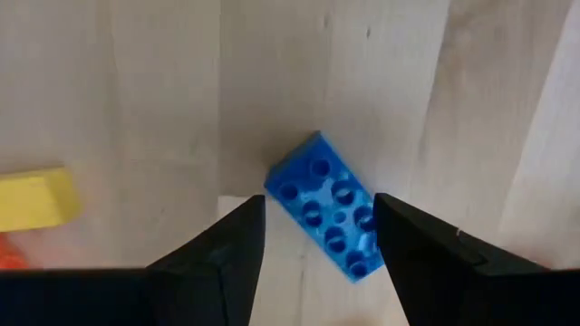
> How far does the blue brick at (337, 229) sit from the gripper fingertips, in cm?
Roughly 2.2 centimeters
